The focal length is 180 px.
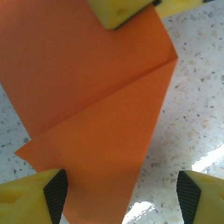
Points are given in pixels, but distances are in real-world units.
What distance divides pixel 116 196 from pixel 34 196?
6.5 centimetres

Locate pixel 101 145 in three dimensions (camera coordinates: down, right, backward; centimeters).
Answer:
(2.1, -0.6, -11.6)

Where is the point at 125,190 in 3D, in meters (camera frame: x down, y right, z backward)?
(0.051, 0.009, -0.116)

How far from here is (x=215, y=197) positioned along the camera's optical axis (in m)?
0.062

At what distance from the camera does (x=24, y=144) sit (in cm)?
12.7

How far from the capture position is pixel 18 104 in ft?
0.416

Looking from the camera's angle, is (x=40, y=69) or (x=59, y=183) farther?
(x=40, y=69)

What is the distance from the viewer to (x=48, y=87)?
12.1cm

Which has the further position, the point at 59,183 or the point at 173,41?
the point at 173,41

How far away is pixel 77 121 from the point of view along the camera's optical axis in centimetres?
11.7

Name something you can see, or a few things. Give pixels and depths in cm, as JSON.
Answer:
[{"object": "orange paper", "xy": [91, 93], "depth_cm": 11.6}]

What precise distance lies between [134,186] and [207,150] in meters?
0.051

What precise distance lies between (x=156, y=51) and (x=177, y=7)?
36mm

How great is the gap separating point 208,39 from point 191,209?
3.87 inches

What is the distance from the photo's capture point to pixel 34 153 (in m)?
0.124

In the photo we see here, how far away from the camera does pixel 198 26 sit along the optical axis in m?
0.112

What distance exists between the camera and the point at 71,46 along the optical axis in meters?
0.116
